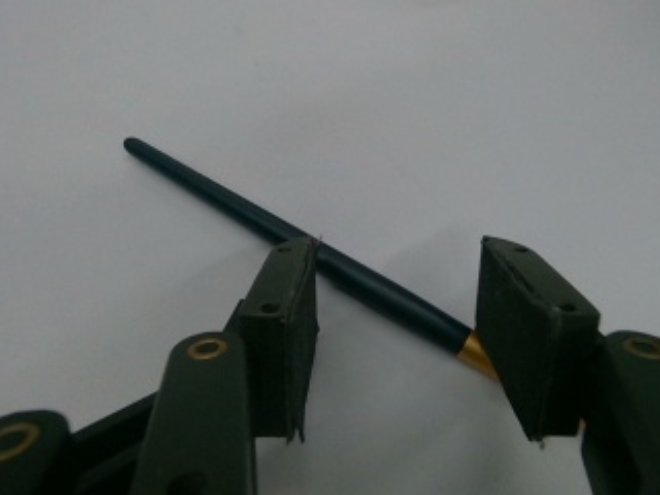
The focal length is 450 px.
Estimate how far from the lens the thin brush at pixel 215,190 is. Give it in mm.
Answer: 130mm.
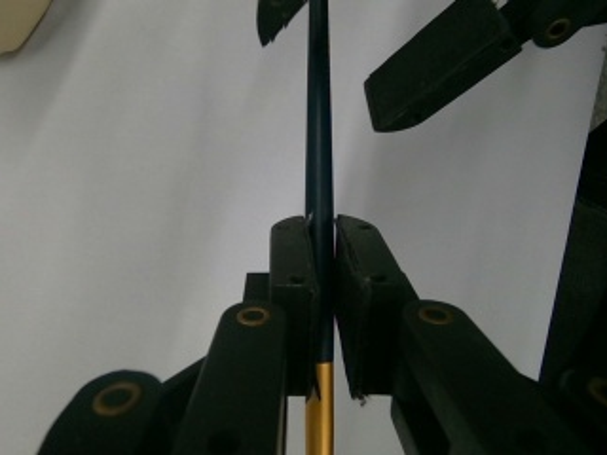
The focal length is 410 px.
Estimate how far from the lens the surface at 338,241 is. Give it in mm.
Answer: 95mm.
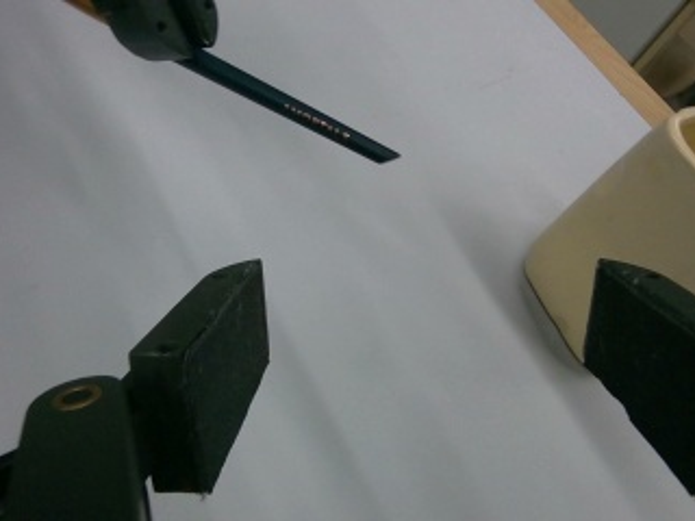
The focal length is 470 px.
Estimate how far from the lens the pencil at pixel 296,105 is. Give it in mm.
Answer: 143mm.
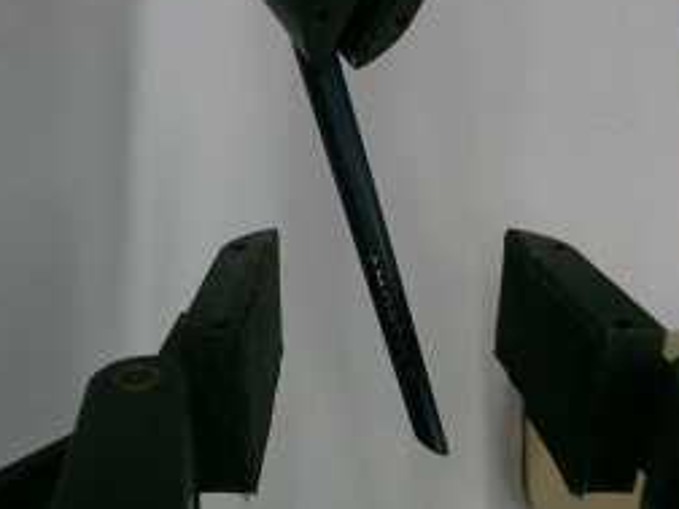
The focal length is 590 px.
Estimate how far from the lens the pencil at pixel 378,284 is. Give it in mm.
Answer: 108mm.
